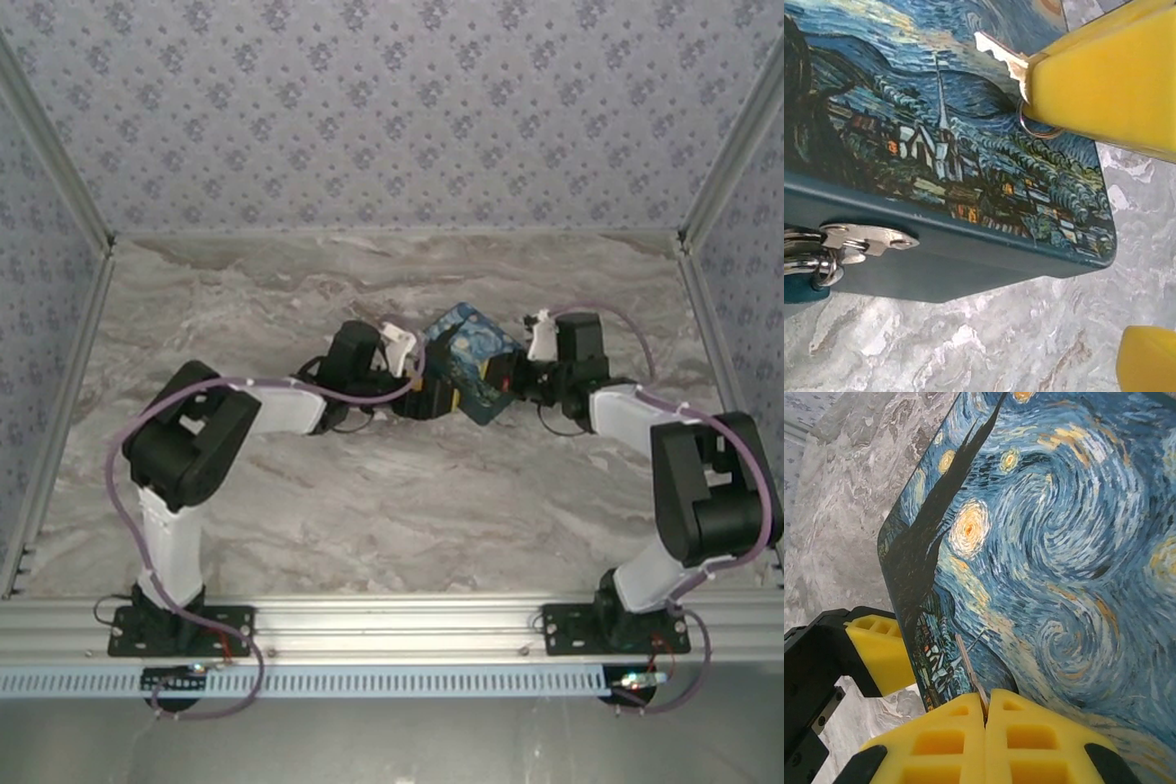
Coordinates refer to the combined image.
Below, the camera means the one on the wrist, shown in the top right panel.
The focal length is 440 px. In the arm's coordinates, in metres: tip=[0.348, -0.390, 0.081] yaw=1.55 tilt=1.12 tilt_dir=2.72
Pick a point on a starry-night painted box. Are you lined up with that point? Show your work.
Starry-night painted box: pixel (830, 61)
Going straight down, the gripper lands at: (797, 379)
Offset right in the image ≈ -0.035 m, after correcting for the viewing angle (in raw pixels, the point is right of the landing spot)
Offset up in the image ≈ 0.049 m
Image right, in the arm's axes = (cos(yaw), sin(yaw)) = (cos(1.55), sin(1.55)) = (0.021, 1.000)
Image up, in the arm's axes = (-sin(yaw), cos(yaw)) = (-1.000, 0.021)
Move = offset right · image right + offset up · image up = -0.035 · (0.021, 1.000) + 0.049 · (-1.000, 0.021) = (-0.050, -0.034) m
Target = tip + move = (0.348, -0.390) + (-0.050, -0.034) = (0.298, -0.424) m
Length of the move = √((-0.050)² + (-0.034)²) = 0.060 m
Lined up (within 0.02 m)? 0.060 ≥ 0.02, so no
